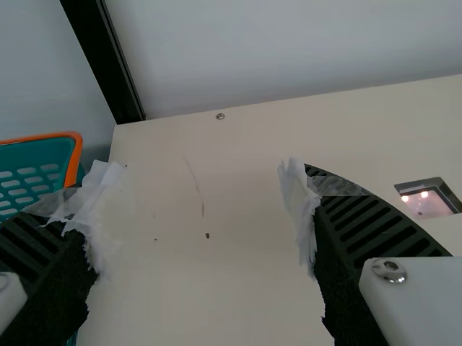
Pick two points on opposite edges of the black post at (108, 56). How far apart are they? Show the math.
Physical size ≈ 4.5 cm
Opposite edges: (90, 65), (121, 51)
Size in the image = √((121 - 90)² + (65 - 51)²) = 34 px
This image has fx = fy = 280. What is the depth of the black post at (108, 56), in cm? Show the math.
Distance from the camera = focal length × physical size / size in the image = 280 × 4.5 / 34 = 37.1 cm
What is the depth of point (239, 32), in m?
0.416
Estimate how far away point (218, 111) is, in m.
0.448
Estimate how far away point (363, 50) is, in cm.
46.5
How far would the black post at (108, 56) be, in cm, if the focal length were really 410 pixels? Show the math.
Distance from the camera = focal length × physical size / size in the image = 410 × 4.5 / 34 = 54.3 cm
